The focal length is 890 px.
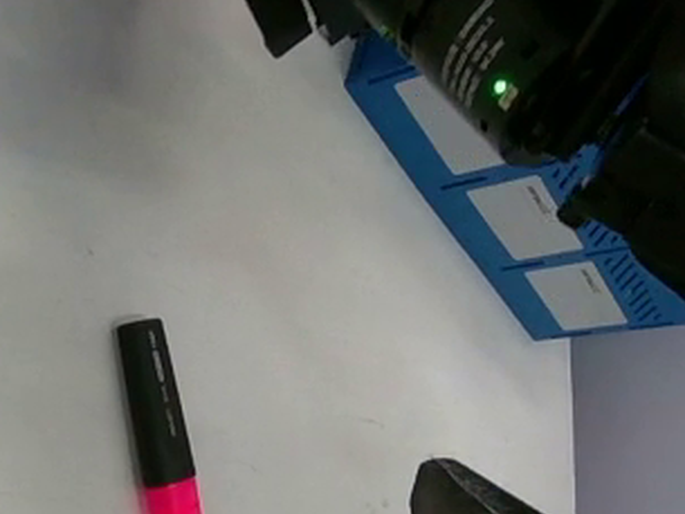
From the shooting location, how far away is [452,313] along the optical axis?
65.8cm

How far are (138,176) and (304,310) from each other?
13.7cm

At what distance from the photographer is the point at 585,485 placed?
0.88 m

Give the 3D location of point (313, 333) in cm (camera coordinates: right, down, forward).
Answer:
(-1.7, 4.4, 50.7)

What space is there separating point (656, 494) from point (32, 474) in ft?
2.21

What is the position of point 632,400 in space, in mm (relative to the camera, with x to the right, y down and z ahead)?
(273, 139, 879)

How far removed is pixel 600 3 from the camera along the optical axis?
0.888 ft

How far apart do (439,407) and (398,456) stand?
2.62 inches

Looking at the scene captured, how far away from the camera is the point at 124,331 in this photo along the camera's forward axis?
37.5 centimetres

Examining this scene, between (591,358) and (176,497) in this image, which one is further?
(591,358)

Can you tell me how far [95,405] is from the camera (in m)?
0.36

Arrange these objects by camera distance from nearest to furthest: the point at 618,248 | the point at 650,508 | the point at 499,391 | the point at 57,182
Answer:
the point at 57,182 → the point at 618,248 → the point at 499,391 → the point at 650,508

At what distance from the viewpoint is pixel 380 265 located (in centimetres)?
58.2

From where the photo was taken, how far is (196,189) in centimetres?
44.1

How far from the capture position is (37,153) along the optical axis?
0.36m

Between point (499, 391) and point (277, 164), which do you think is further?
point (499, 391)

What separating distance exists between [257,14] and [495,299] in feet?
1.35

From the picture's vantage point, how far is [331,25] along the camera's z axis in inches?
14.55

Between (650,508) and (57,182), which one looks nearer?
(57,182)

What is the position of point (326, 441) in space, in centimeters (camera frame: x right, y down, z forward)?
(-0.9, 10.5, 50.1)

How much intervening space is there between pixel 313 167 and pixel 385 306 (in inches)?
4.17

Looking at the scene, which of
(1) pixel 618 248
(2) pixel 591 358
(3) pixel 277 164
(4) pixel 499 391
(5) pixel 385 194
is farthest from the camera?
(2) pixel 591 358

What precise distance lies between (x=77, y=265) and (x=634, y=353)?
25.91 inches
